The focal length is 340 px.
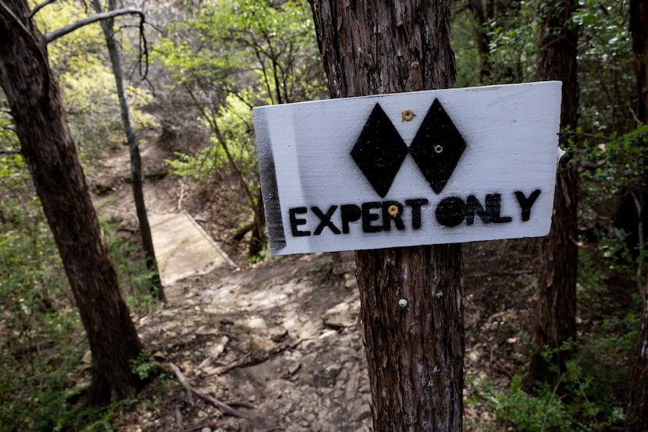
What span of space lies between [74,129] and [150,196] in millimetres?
6693

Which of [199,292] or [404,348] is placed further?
[199,292]

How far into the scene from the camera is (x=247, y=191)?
9.87m

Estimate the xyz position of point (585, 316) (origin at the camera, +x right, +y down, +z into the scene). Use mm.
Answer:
(3261, 1263, 4270)

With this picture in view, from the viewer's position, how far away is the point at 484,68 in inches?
207

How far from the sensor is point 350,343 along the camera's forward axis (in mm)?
4293

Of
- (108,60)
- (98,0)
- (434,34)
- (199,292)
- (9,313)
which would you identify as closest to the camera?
(434,34)

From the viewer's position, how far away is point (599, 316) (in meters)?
4.20

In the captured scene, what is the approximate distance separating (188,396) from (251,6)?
5603mm

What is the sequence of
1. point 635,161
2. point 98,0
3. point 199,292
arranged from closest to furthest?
point 635,161
point 98,0
point 199,292

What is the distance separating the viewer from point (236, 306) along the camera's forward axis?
6430 mm

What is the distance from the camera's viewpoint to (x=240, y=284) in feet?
25.7

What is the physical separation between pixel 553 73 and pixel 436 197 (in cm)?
291

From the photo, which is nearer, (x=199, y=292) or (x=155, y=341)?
(x=155, y=341)

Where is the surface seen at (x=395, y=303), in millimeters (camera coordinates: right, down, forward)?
(215, 264, 1027)

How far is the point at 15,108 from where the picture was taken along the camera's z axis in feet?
9.64

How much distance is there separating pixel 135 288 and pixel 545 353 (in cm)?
726

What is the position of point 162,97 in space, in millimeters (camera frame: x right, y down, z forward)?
(-6256, -4590, 13266)

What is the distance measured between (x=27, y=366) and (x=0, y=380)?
4.27 feet

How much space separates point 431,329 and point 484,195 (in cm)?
43

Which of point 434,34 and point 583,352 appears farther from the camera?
point 583,352

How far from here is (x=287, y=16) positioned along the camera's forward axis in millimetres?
5711

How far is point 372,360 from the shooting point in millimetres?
1132
